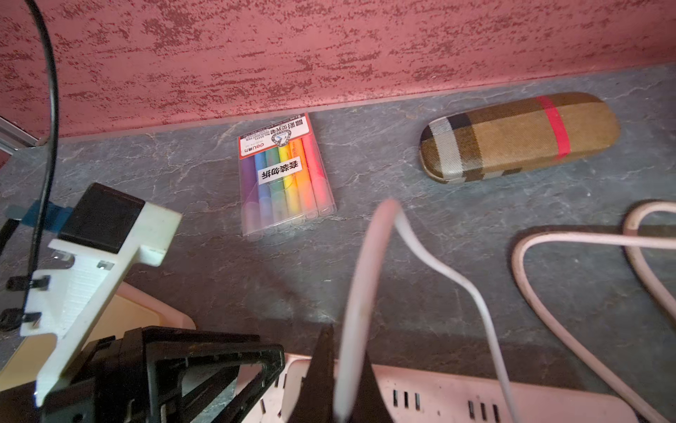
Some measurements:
**Which is closer to the camera if you compare the pink power strip @ <475, 399> and the marker pack @ <285, 175>? Reply in plain English.**
The pink power strip, it seems.

**Judging by the image, how wide do you think the marker pack @ <285, 175> is? Reply in plain English.**
About 95 mm.

**Straight-line distance, the pink power strip @ <475, 399> to the marker pack @ <285, 175>? Reply in plain English.**
Just about 228 mm.

